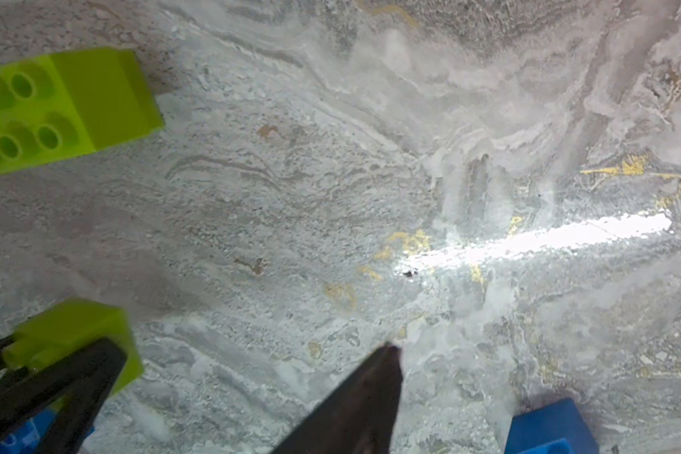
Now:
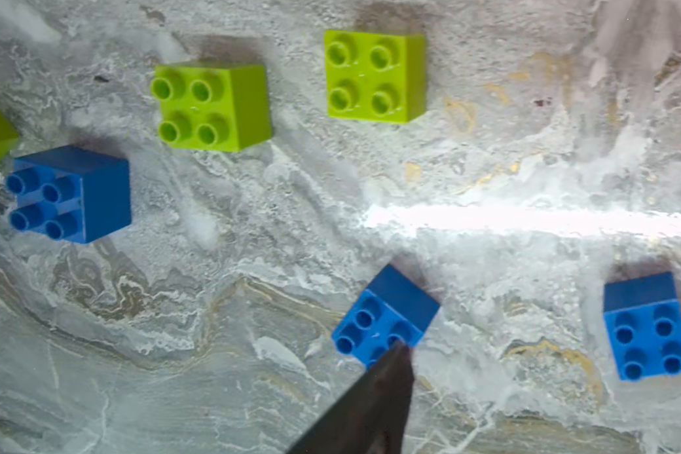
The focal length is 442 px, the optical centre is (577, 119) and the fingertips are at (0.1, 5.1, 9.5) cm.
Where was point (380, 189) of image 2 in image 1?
[293, 369]
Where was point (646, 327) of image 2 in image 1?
out of view
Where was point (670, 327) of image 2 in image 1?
out of view
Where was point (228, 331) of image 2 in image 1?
out of view
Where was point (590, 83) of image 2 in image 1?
[448, 249]
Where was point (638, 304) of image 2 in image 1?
[533, 446]
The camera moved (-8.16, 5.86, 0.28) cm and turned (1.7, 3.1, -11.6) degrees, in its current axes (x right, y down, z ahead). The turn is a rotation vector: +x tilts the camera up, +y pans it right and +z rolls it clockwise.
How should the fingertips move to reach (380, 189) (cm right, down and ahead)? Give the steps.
Same point in image 1: (293, 369)
Lens distortion: small
With the camera's turn undone = (293, 369) rotated by (-1.7, -3.1, 11.6) degrees = (204, 328)
Parallax in x = 204 - 380 = -176 px
Pixels from centre = 204 - 577 = -373 px
Depth = (focal length × move right - pixels from centre × move ahead) / parallax = (442 × (-8.16) - (-373) × 0.28) / (-176) = (-3606.72 - (-104.44)) / (-176) = -3502.28 / (-176) = 19.9 cm
Right of the camera ≈ -8.9 cm
Down from the camera ≈ 2.9 cm
Offset = (right, down, depth) - fingertips = (-8.9, 2.9, 19.9) - (0.1, 5.1, 9.5) = (-9.0, -2.2, 10.4) cm
Between the fingers? no
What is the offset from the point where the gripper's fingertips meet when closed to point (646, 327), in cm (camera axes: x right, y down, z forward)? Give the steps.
Same point in image 1: out of view, so can't triangulate
Depth ≈ 18.2 cm
Right of the camera ≈ 2.8 cm
Down from the camera ≈ 8.0 cm
Offset = (right, down, depth) - fingertips = (2.8, 8.0, 18.2) - (0.1, 5.1, 9.5) = (2.7, 2.9, 8.7) cm
Between the fingers? no
